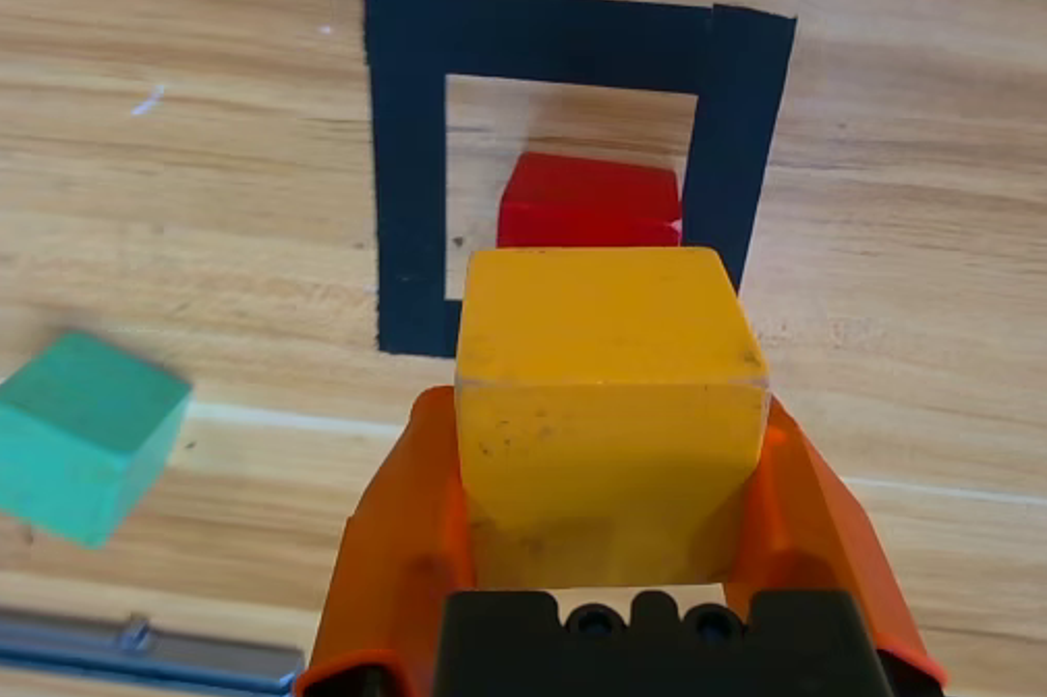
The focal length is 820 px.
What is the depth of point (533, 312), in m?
0.12
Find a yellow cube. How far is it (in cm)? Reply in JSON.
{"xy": [608, 397], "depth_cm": 10.8}
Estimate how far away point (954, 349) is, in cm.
22.8
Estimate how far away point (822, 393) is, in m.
0.24
